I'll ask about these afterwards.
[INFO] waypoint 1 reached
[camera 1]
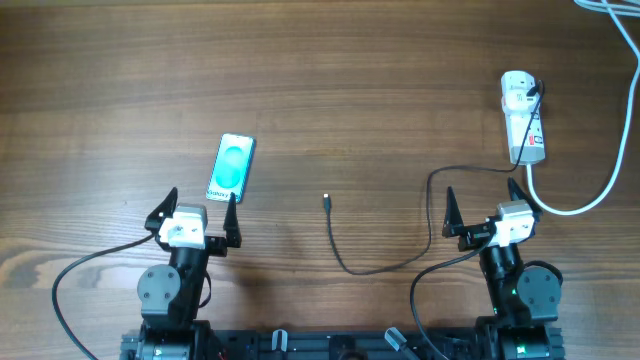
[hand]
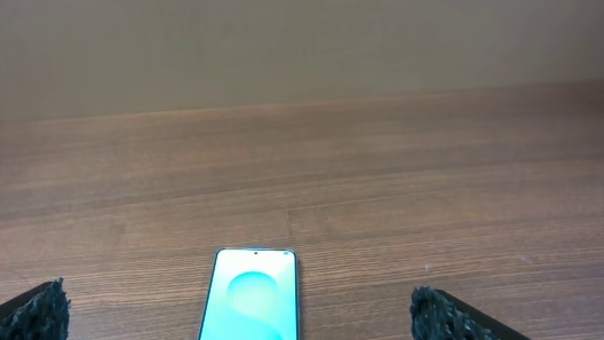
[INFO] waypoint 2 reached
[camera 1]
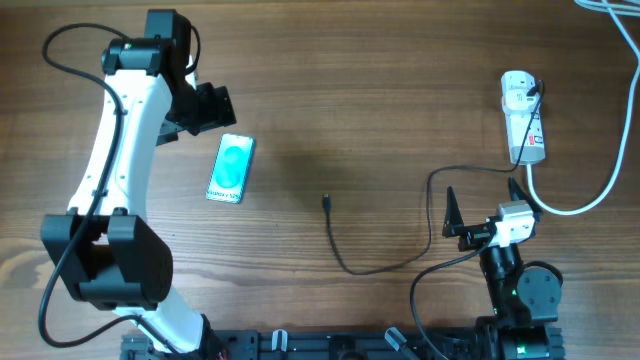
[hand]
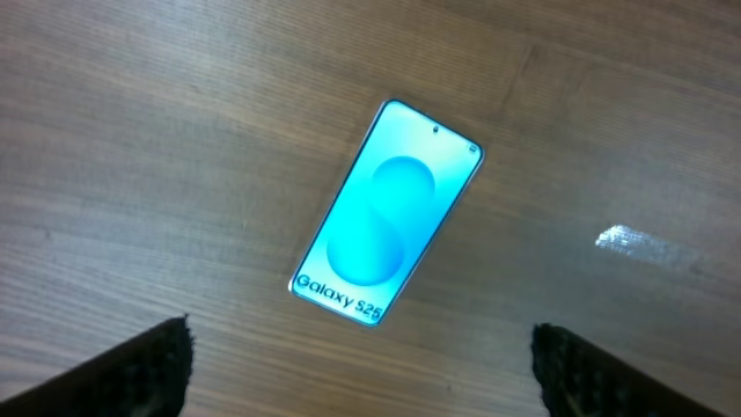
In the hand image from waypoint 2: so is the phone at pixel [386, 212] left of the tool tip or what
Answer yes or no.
no
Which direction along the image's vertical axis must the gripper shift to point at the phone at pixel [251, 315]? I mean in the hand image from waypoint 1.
Head down to aim at the phone at pixel [251, 315].
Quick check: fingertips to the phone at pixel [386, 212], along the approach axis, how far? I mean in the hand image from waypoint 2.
Something like 15cm.
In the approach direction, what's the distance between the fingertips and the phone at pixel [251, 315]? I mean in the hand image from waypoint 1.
That'd be 13cm.
